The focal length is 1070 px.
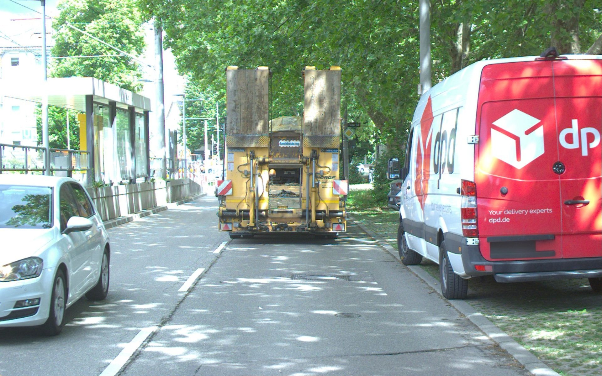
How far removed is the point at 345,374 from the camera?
810cm

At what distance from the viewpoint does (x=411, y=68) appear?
24.3 m

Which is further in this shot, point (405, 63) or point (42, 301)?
point (405, 63)

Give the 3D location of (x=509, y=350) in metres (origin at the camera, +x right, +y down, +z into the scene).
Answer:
(1.77, 1.39, 9.02)

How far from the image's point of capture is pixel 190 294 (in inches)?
517

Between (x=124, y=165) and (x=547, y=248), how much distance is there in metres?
21.0

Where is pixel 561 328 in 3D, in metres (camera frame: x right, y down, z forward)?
(2.42, 1.33, 9.90)

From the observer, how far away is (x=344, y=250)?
65.7 feet

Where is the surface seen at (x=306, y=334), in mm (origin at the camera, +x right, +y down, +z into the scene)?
(66, 1392, 9986)

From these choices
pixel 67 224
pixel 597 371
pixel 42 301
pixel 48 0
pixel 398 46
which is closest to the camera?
pixel 597 371

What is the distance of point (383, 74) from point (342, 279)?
9321mm

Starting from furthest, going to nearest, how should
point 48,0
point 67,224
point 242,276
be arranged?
point 48,0, point 242,276, point 67,224

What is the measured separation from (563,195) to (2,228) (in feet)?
18.0

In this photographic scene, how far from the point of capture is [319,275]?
15.4 metres

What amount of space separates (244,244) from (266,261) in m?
3.75

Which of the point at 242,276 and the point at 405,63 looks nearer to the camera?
the point at 242,276

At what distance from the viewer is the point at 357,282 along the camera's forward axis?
14.5 m

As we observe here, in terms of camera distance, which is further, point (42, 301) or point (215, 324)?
point (215, 324)

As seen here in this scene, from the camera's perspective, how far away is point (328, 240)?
22663 millimetres

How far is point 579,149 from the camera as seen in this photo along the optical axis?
35.1 ft

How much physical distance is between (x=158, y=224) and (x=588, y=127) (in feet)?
61.8

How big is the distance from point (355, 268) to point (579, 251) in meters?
6.20

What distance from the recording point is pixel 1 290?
944 cm
